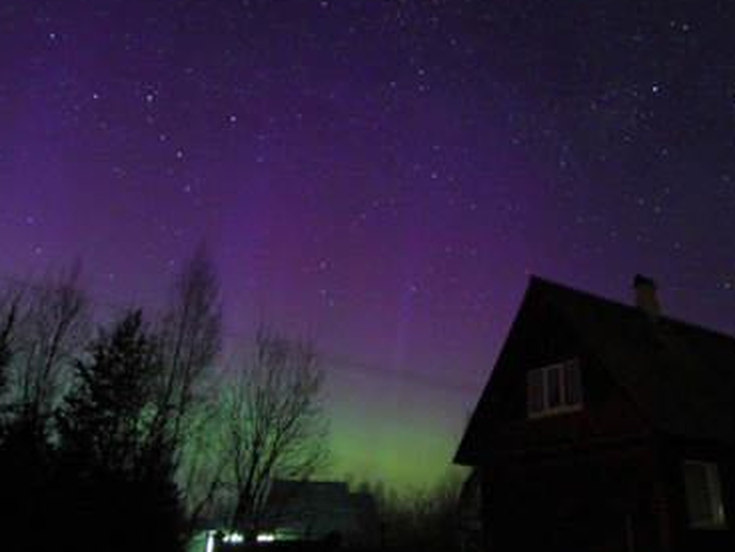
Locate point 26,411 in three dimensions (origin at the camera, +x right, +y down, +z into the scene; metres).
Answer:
(-12.19, 4.78, 27.27)

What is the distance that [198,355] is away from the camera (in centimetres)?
3381

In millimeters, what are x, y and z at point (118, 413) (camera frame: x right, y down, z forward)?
(-10142, 5562, 30723)

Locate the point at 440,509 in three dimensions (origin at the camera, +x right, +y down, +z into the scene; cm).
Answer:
(824, 2551, 7890)

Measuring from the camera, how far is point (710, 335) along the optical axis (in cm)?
2747

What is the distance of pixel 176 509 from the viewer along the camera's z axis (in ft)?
102

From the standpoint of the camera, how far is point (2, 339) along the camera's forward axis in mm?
27113

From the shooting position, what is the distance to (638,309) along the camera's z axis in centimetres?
2603

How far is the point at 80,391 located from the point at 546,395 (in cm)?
1901

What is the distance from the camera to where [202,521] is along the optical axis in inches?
1425

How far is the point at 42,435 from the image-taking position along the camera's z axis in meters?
27.4

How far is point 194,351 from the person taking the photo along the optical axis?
33.8m

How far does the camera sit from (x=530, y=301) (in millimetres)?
23590
